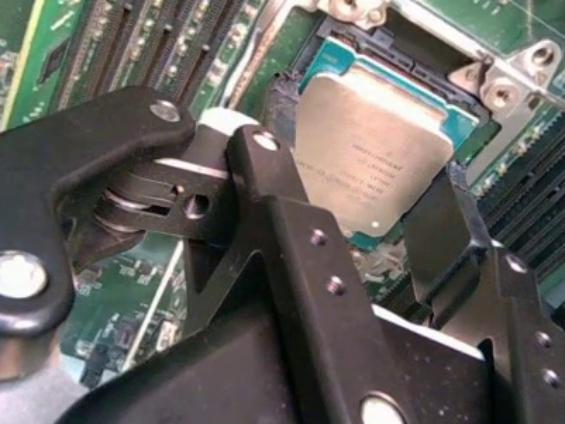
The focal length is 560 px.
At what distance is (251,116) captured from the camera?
152 mm

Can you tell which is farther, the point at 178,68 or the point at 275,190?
the point at 178,68

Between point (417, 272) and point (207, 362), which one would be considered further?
point (417, 272)

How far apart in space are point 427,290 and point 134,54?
0.305ft

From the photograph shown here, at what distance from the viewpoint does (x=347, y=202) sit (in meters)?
0.154

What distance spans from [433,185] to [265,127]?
5.3cm

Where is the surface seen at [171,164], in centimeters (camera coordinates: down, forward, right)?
(-0.9, 10.3, -2.0)

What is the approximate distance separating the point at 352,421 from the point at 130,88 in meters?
0.074

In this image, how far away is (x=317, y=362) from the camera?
0.065m

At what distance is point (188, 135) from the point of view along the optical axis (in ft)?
0.349

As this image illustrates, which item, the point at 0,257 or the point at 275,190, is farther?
the point at 275,190

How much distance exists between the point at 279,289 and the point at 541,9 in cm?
10.1

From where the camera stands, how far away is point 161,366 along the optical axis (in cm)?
6.3

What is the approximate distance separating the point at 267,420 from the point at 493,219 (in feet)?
0.413

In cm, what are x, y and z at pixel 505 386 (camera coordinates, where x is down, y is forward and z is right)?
(2.6, 8.2, 3.3)

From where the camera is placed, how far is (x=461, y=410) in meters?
0.078

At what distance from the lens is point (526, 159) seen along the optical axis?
0.507 feet

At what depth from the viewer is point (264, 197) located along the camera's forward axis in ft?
0.299

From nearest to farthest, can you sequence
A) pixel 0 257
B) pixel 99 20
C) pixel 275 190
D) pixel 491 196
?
1. pixel 0 257
2. pixel 275 190
3. pixel 99 20
4. pixel 491 196

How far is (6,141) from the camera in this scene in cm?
7.9

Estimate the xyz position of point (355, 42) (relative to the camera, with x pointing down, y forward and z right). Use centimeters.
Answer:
(-4.1, 13.4, 1.8)

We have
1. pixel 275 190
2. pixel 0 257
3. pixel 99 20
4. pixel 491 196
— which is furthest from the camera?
pixel 491 196
